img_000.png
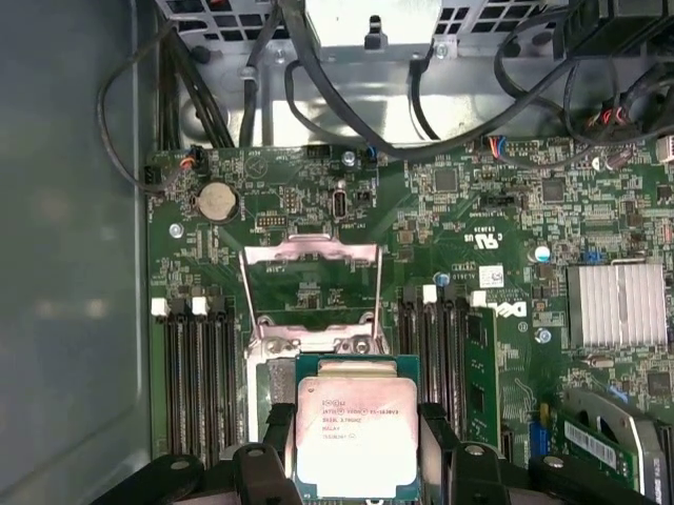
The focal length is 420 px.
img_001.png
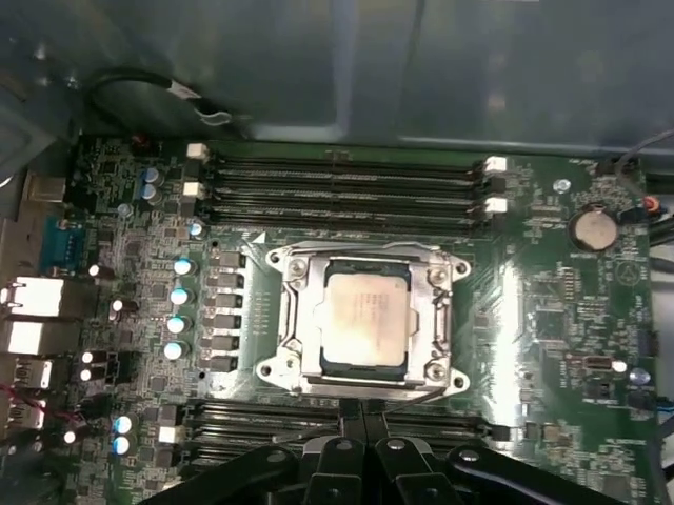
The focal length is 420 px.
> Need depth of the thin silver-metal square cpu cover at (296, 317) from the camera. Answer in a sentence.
The camera depth at the thin silver-metal square cpu cover at (296, 317) is 205 mm.
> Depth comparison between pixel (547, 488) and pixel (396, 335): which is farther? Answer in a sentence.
When pixel (547, 488) and pixel (396, 335) are compared by camera distance, the farther is pixel (396, 335).
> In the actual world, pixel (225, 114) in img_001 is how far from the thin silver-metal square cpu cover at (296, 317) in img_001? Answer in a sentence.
distance from pixel (225, 114) in img_001 to the thin silver-metal square cpu cover at (296, 317) in img_001 is roughly 104 mm
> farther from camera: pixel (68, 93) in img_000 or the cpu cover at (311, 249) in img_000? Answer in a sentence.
Of pixel (68, 93) in img_000 and the cpu cover at (311, 249) in img_000, the one with the larger depth is the cpu cover at (311, 249) in img_000.
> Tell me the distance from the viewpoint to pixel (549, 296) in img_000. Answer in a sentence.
The z-distance from the camera to pixel (549, 296) in img_000 is 222 mm.
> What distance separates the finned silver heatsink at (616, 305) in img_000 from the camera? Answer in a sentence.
The finned silver heatsink at (616, 305) in img_000 lies at roughly 212 mm from the camera.
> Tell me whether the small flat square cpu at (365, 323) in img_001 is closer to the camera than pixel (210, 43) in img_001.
no
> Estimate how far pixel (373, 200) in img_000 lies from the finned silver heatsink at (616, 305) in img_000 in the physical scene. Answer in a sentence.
The distance separating the finned silver heatsink at (616, 305) in img_000 and pixel (373, 200) in img_000 is roughly 136 mm.
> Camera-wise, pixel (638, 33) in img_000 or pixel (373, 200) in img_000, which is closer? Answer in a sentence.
Looking at pixel (638, 33) in img_000 and pixel (373, 200) in img_000, the camera sits closer to pixel (638, 33) in img_000.
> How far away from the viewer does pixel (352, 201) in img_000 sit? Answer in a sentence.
From the lens, pixel (352, 201) in img_000 is about 226 mm away.
